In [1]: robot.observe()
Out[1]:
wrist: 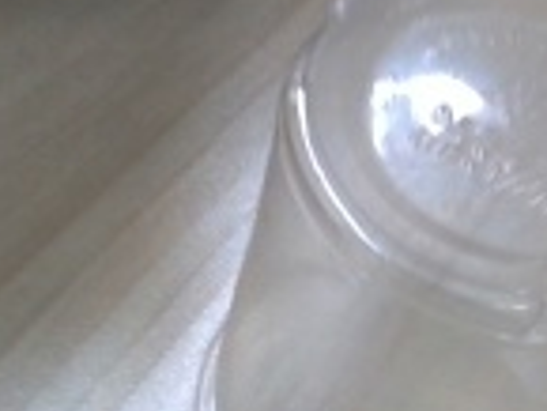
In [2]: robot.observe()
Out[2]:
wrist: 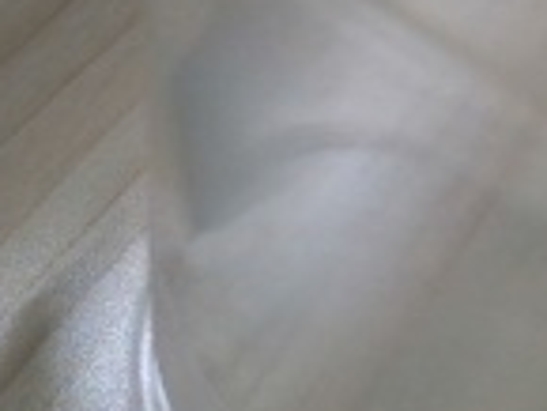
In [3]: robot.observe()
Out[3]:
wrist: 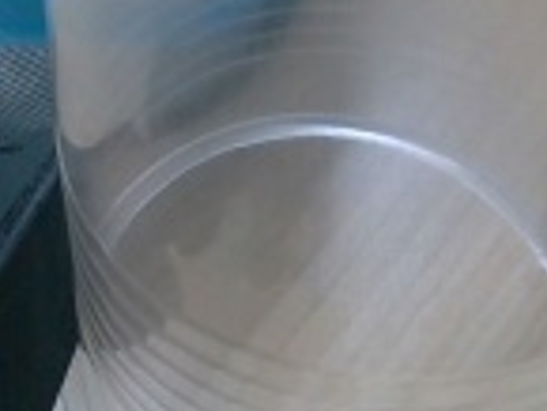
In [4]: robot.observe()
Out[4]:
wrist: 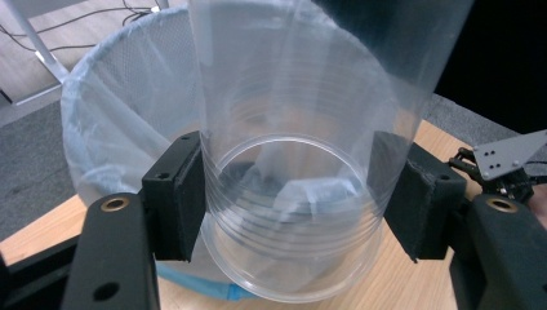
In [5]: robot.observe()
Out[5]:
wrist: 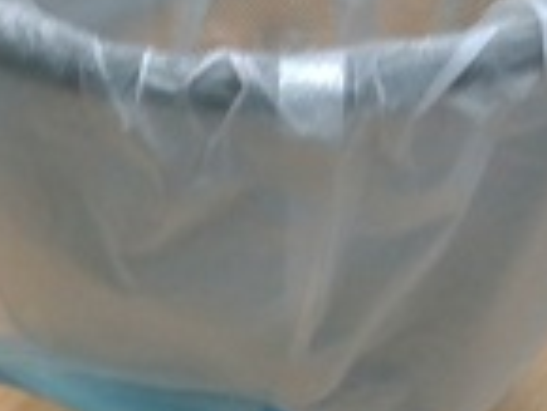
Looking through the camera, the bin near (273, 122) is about 5.5 inches away.
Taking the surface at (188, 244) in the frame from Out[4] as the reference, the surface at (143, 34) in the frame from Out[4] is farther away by 6.2 inches.
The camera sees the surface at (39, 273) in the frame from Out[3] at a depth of 3.4 inches.
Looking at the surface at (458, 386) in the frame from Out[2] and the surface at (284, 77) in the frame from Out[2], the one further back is the surface at (284, 77) in the frame from Out[2].
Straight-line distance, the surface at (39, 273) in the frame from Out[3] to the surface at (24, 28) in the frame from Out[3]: 4.2 inches.
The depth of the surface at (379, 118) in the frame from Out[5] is 5.6 inches.
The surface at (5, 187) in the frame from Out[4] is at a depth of 43.6 inches.
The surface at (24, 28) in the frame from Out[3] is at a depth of 7.1 inches.
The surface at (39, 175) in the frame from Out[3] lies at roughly 3.7 inches from the camera.
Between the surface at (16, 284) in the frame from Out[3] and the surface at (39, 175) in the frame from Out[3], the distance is 0.7 inches.
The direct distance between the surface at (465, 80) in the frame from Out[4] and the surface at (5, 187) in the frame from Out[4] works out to 72.0 inches.
